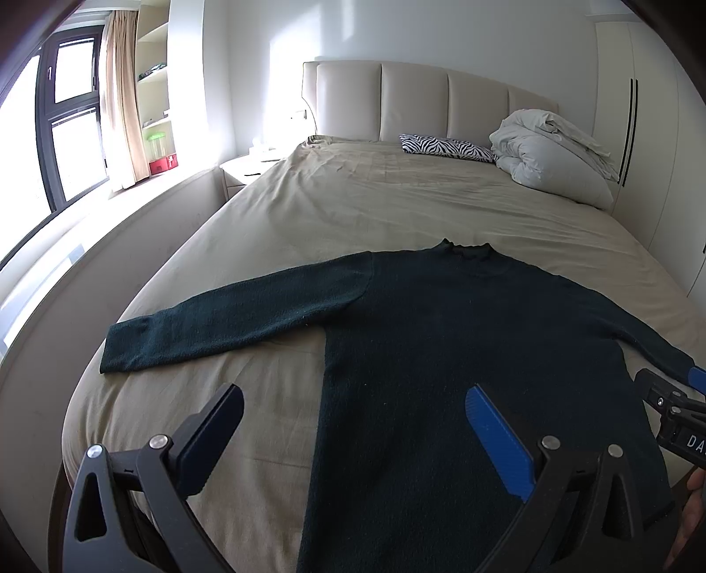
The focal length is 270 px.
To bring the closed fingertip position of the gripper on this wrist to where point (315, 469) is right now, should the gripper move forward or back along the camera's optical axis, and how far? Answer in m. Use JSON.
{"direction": "forward", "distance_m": 0.072}

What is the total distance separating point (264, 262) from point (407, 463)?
384mm

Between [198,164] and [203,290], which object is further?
[198,164]

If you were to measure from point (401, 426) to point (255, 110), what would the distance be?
7.384ft

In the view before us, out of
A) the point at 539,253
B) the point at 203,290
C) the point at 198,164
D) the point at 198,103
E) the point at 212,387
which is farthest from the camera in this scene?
the point at 198,164

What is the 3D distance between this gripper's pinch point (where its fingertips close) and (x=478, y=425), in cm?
6.5

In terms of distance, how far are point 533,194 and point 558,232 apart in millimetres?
410

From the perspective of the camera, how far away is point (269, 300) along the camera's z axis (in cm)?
34.5

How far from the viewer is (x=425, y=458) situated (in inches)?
8.21

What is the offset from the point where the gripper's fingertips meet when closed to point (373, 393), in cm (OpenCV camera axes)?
(2.0, 5.4, 12.5)

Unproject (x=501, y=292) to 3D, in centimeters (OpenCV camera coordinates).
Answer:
(23.8, -1.8, 38.9)

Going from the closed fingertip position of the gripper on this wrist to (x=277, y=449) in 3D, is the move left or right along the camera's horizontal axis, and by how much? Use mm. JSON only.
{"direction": "left", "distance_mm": 72}

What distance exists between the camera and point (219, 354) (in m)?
0.289

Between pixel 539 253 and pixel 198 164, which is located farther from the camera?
pixel 198 164

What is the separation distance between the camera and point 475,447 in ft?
0.693

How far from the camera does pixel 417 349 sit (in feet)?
0.988

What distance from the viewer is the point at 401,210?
646 mm

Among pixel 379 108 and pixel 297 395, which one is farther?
pixel 379 108

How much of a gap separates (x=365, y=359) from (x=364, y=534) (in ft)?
0.588

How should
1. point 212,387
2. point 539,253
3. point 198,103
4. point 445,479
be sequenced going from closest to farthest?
point 445,479, point 212,387, point 539,253, point 198,103

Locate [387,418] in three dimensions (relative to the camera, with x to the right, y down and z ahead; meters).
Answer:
(0.032, 0.108, 0.236)

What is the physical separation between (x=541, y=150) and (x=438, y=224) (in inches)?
33.71

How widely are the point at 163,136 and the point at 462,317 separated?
2.381 metres

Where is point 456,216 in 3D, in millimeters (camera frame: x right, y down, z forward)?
(267, -227, 639)

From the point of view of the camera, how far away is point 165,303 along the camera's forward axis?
36.6cm

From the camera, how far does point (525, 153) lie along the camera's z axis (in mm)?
906

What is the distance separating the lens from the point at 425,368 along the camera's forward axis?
0.282 meters
